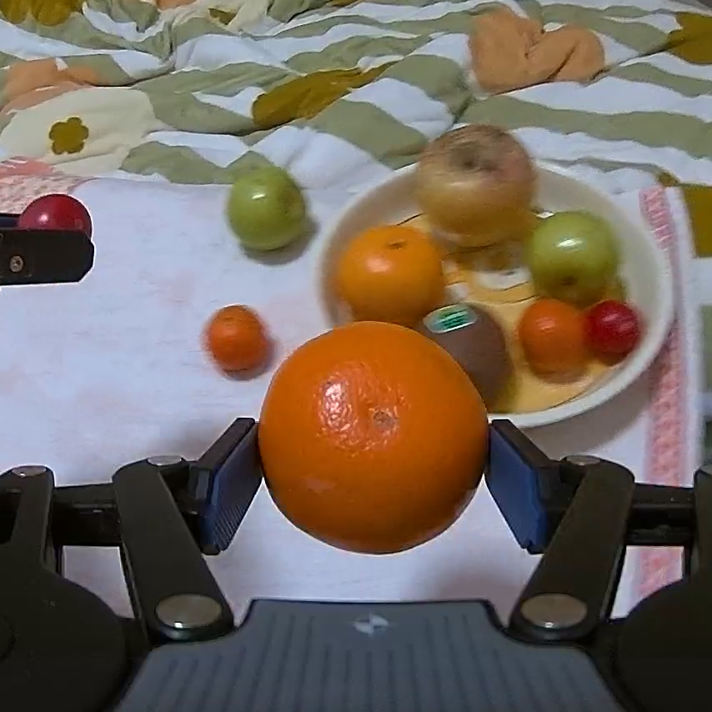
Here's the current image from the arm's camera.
Query: Determine the vector, in cm, from the camera's origin to the small tangerine, with components along x right, y down, z forward.
Result: (-7.1, 2.7, 33.1)
